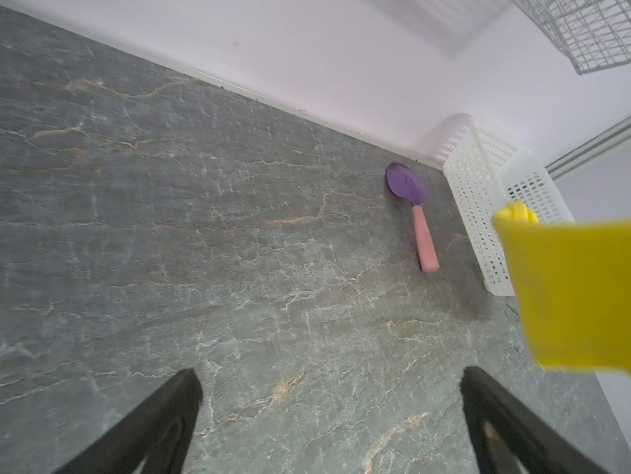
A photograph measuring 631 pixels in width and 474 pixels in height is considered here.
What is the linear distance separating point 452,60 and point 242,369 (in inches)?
20.01

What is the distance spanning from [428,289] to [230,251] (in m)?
0.295

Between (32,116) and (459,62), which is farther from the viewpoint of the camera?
(459,62)

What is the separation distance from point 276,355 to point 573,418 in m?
0.532

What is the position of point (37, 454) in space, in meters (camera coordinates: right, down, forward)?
(-0.176, 0.129, 0.176)

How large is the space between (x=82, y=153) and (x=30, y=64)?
0.107m

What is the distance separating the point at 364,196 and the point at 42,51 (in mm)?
408

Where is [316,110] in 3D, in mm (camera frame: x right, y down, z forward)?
(3, -203, 454)

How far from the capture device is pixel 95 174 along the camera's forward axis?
0.258m

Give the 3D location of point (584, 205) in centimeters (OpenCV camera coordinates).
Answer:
(65.2, -7.2, 62.0)

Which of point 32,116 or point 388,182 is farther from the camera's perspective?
point 388,182

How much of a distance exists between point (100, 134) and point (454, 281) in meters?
0.509

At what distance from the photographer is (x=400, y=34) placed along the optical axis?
0.380 m

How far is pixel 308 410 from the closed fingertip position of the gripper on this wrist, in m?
0.193

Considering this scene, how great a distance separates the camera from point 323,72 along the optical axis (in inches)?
16.09

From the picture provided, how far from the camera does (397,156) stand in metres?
0.517

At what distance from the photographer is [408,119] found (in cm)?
50.1

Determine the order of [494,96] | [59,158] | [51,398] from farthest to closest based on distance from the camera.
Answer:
[494,96] > [59,158] > [51,398]

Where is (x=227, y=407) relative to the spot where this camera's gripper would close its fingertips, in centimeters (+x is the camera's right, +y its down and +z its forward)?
(-7.7, 8.5, 13.4)

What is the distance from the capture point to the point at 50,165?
0.244 metres

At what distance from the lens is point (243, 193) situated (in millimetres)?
323

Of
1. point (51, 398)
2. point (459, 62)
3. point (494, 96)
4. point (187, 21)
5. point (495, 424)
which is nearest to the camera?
point (495, 424)

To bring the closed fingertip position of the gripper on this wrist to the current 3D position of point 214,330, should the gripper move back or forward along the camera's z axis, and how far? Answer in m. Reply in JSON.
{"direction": "forward", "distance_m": 0.153}

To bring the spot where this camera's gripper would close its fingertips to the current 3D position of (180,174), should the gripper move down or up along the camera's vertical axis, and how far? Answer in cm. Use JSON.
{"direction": "up", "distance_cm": 11.3}

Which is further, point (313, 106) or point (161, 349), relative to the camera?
point (313, 106)

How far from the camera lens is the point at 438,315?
0.390 meters

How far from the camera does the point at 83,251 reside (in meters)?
0.229
